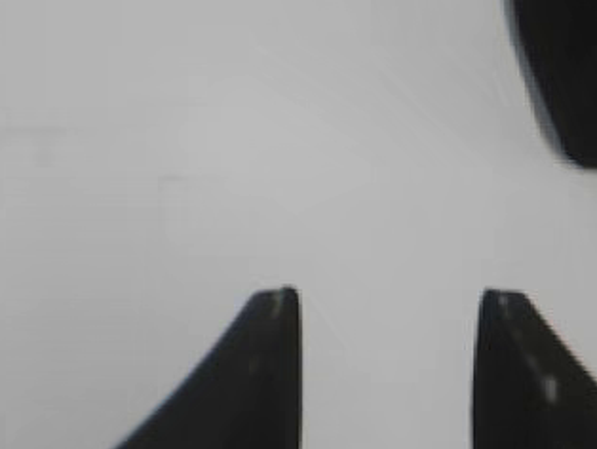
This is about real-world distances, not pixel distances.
The Euclidean distance from pixel 571,172 to pixel 577,278 measures five centimetres.
By my estimate, pixel 147,415 is thirty-three centimetres from the camera.
By my estimate, pixel 577,278 is thirty-seven centimetres from the camera.
The distance between the lens and pixel 571,172 is thirty-nine centimetres.
The distance between the lens and pixel 213,411 is nine centimetres.
The camera sees pixel 308,286 at a depth of thirty-six centimetres.
The z-distance from the camera to pixel 177,356 is thirty-four centimetres.
Relative to the camera, pixel 529,392 sits at a depth of nine centimetres.
